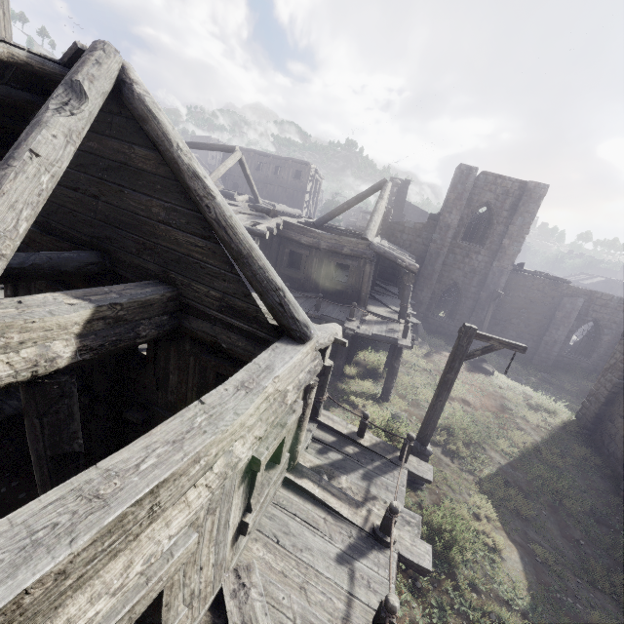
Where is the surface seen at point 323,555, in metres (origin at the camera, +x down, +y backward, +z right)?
(3.86, -4.95, 0.18)

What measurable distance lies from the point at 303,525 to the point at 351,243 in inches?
457

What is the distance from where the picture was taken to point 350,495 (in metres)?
6.08

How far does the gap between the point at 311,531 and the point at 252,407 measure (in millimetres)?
3450

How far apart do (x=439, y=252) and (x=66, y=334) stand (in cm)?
2374

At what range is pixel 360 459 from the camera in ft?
24.0

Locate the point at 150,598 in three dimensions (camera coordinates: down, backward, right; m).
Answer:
(2.22, -2.42, -1.25)

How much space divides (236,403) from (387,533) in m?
4.32

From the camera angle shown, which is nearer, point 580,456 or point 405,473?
point 405,473

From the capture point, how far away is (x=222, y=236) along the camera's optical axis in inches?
183

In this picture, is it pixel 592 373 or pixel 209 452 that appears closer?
pixel 209 452

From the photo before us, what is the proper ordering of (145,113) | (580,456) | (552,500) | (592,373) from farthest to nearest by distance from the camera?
(592,373) → (580,456) → (552,500) → (145,113)

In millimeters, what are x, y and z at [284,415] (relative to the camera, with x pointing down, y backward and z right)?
(1511, -4539, -404)

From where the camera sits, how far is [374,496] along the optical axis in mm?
6516

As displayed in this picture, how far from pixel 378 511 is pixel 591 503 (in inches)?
377

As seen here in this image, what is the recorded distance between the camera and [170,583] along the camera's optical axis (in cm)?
274

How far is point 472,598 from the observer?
6238mm

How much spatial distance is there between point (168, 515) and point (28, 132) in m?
4.26

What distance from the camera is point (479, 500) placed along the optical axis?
9.10m

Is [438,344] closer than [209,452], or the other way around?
[209,452]

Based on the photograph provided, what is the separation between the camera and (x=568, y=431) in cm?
1390

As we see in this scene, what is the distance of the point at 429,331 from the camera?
977 inches

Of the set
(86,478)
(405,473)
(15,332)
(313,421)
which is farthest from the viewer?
(313,421)
